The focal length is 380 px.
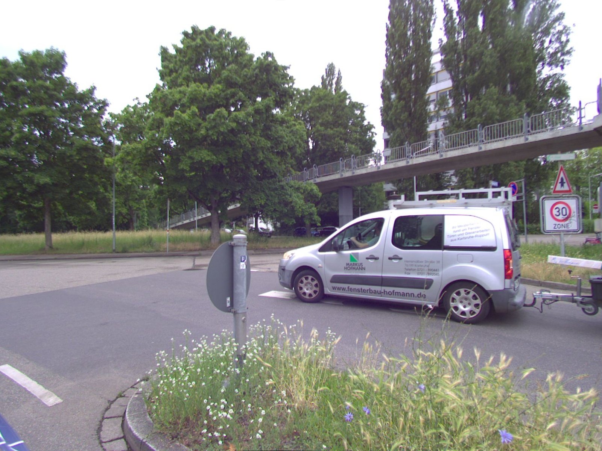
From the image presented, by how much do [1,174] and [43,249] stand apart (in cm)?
565

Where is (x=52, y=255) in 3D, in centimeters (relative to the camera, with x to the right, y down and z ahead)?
(-1558, 184, 2276)

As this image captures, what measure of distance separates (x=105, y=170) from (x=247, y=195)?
28.8 ft

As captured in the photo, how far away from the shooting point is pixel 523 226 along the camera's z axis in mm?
5285

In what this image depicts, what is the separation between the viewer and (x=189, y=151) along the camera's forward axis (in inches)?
776

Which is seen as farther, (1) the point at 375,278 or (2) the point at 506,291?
(1) the point at 375,278

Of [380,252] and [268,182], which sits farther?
[268,182]

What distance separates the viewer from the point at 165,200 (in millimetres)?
23789

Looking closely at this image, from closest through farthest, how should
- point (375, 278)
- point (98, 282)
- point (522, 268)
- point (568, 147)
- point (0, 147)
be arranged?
point (522, 268)
point (375, 278)
point (98, 282)
point (568, 147)
point (0, 147)

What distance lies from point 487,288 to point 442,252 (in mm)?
771

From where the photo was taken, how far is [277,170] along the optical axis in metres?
25.8

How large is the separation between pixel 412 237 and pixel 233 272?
23.3 feet

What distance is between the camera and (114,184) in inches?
1008

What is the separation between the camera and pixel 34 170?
20.3 meters

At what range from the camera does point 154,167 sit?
20963 millimetres

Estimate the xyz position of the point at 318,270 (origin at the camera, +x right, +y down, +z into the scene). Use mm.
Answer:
(316, 814, 6960)

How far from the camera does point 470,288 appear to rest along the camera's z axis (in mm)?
5559

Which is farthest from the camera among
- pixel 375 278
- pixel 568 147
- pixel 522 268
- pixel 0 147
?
pixel 0 147

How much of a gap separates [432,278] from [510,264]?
41.9 inches

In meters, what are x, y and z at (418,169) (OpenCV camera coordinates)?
(7.57, -3.55, 24.71)

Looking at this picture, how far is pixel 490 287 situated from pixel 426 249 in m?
0.99

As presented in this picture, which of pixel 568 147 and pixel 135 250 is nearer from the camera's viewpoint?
pixel 568 147

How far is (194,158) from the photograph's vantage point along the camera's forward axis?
18901 mm
